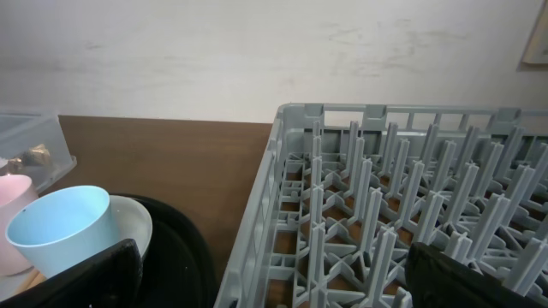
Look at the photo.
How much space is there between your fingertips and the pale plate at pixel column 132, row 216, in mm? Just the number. 321
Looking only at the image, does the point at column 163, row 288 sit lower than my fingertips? yes
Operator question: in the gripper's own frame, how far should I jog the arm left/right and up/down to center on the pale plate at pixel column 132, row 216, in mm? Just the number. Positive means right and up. -181, -152
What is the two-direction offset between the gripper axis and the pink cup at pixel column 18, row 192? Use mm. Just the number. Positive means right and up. -264, -84
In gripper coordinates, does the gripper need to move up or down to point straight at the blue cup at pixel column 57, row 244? down
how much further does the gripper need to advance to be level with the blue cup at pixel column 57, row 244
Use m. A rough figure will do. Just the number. 0.09
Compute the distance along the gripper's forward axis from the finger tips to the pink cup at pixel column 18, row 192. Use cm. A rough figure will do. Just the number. 17
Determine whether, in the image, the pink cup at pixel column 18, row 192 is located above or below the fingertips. above
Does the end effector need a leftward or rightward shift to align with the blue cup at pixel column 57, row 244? left
